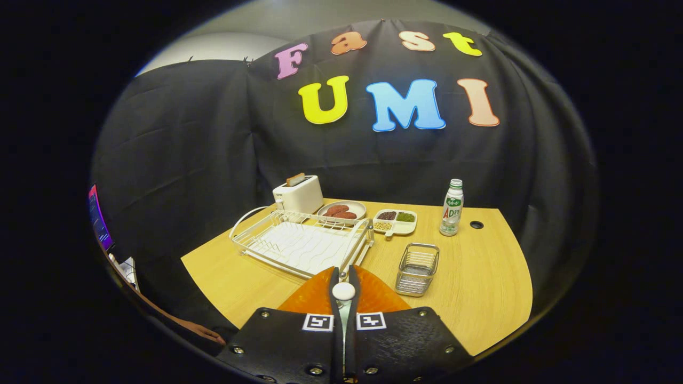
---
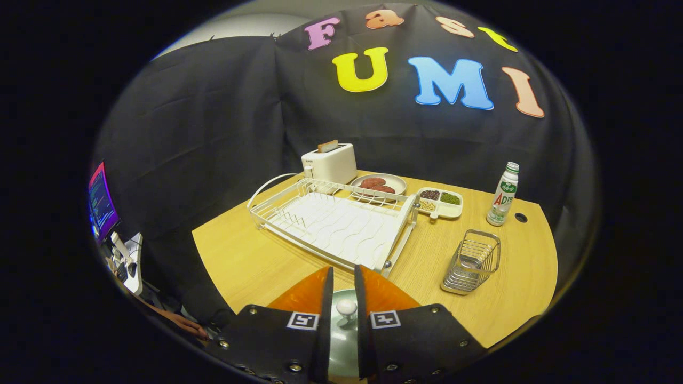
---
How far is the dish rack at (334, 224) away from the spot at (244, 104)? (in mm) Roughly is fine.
869 mm
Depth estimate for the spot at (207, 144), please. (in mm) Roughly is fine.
618 mm
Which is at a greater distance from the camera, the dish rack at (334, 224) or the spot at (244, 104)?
the spot at (244, 104)
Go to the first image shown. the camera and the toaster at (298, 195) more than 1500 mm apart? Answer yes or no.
no
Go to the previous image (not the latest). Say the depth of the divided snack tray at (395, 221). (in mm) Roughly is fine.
599 mm
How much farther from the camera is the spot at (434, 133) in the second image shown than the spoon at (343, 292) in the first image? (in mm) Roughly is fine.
528 mm
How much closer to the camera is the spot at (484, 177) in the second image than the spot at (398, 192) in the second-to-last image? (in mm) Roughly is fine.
255 mm
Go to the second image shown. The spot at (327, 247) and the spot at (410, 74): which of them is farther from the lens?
the spot at (410, 74)
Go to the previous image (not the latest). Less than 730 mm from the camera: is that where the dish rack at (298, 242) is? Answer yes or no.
yes
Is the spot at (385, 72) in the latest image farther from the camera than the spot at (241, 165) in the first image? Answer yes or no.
no
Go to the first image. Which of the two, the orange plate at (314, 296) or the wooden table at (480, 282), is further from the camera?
the wooden table
